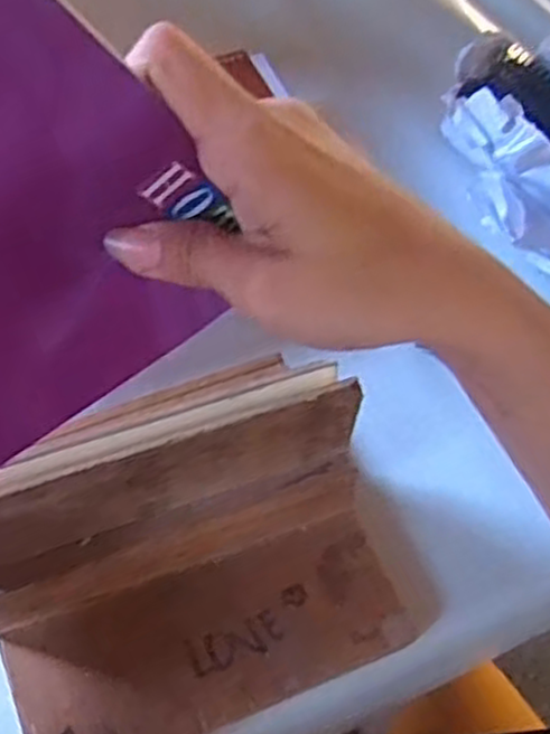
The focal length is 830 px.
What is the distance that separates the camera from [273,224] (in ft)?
0.78

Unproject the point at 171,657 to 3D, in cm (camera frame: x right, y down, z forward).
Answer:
(-5.5, 15.4, 42.9)

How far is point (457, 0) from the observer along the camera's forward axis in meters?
0.75

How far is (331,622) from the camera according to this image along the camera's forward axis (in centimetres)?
43.6

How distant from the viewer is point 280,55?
2.429 ft

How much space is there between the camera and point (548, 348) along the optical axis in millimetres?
267

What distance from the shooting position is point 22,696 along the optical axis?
0.41 meters

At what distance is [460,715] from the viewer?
0.64m

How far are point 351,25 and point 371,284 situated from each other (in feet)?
1.85

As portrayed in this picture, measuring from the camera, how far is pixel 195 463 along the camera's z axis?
1.280 ft

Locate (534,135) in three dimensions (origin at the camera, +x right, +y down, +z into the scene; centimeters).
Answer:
(17.2, -15.2, 56.8)

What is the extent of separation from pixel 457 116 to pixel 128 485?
38.1cm

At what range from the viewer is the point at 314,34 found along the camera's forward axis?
73.9 centimetres

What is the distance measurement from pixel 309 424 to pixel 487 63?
38.4 centimetres

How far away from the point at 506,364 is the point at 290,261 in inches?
3.02

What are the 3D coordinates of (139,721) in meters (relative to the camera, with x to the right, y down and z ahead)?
(-0.070, 0.182, 0.414)
